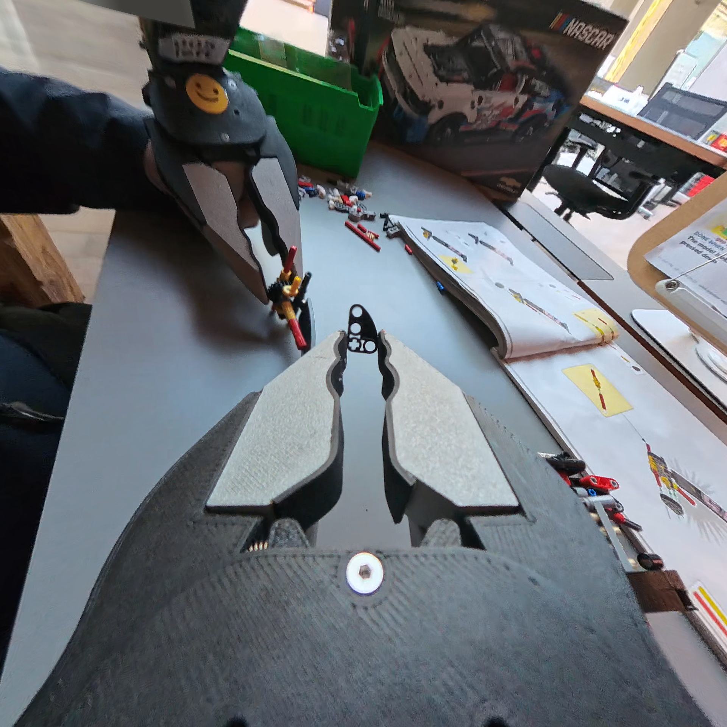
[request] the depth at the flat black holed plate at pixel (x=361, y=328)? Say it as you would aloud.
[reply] Fifteen centimetres.
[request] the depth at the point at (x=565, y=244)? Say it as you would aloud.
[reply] Fifty-six centimetres.
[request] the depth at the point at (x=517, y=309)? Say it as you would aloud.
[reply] Thirty-three centimetres.
